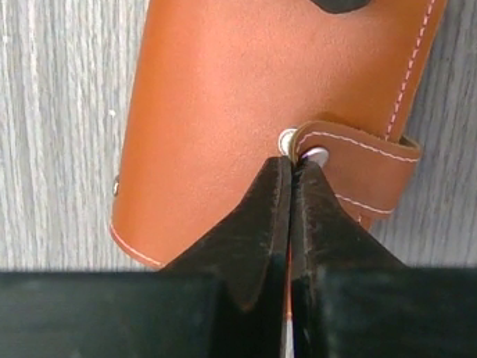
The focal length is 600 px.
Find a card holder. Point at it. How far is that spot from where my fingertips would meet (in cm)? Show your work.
Where the fingertips would meet: at (288, 172), depth: about 14.9 cm
Card holder: at (272, 77), depth: about 15.4 cm
Forward = object depth - fingertip depth = 15.4 - 14.9 = 0.5 cm
Right of the fingertips: about -0.4 cm
Down from the fingertips: about -2.4 cm
Distance = sqrt(forward^2 + right^2 + down^2) = sqrt(0.5^2 + (-0.4)^2 + (-2.4)^2) = 2.5 cm
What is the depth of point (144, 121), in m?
0.164
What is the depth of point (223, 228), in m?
0.097
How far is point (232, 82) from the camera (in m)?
0.156
